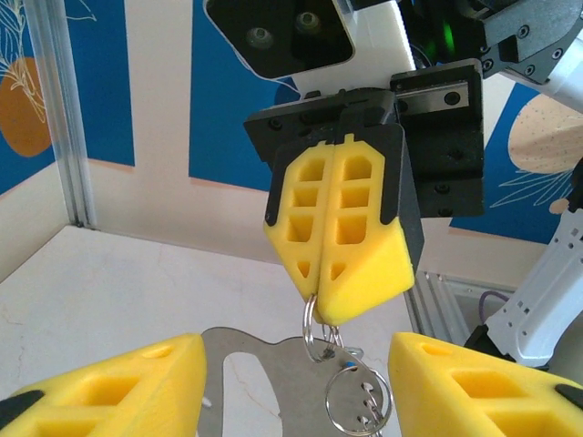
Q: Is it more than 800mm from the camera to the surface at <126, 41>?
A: no
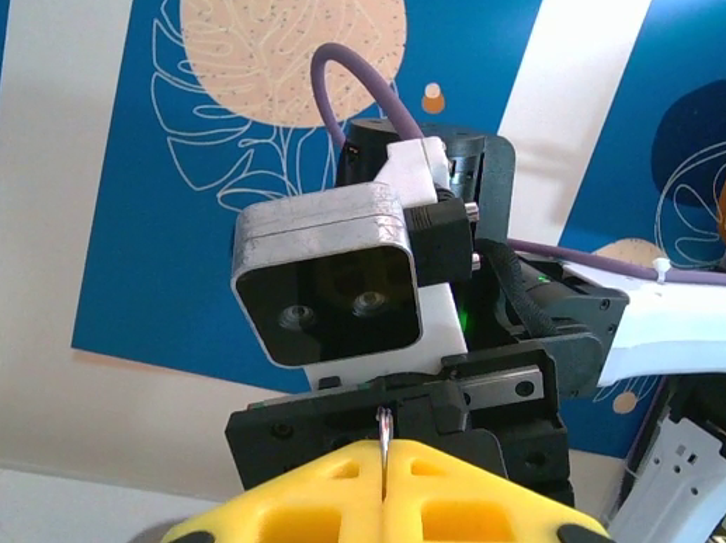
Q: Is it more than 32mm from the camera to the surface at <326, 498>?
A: yes
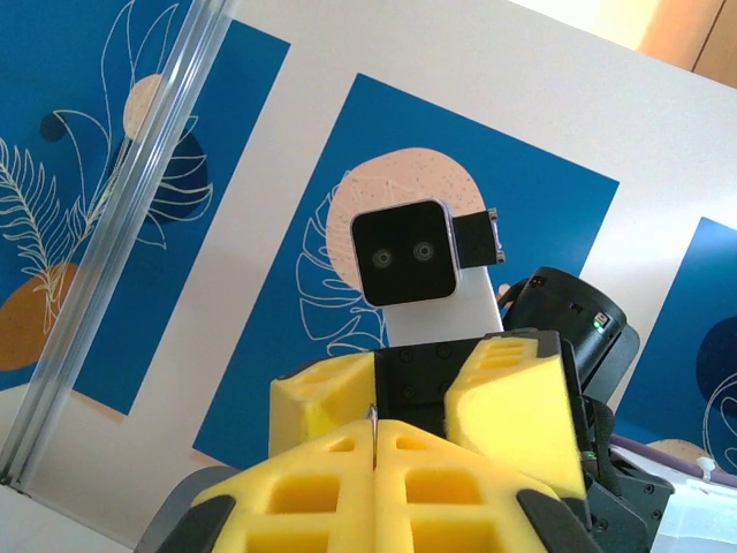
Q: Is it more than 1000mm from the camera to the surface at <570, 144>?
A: no
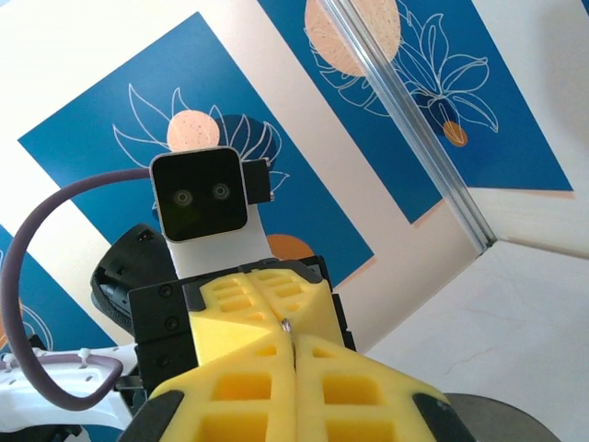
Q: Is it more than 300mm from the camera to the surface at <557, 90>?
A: yes
